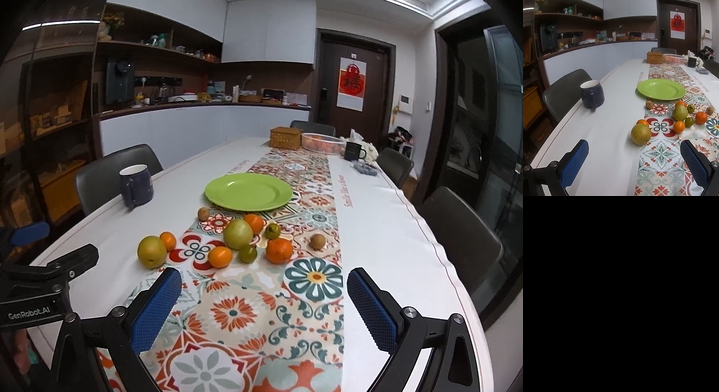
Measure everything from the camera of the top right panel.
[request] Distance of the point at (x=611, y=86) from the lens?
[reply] 60.0 centimeters.
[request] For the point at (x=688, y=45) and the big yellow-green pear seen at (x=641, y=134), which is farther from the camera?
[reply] The point at (x=688, y=45).
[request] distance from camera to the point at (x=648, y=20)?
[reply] 186.9 centimeters.
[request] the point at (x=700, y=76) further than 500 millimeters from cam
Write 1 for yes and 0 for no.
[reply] 1
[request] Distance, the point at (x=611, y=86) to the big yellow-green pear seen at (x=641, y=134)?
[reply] 40.8 centimeters.
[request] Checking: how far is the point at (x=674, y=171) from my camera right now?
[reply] 17.3 centimeters.
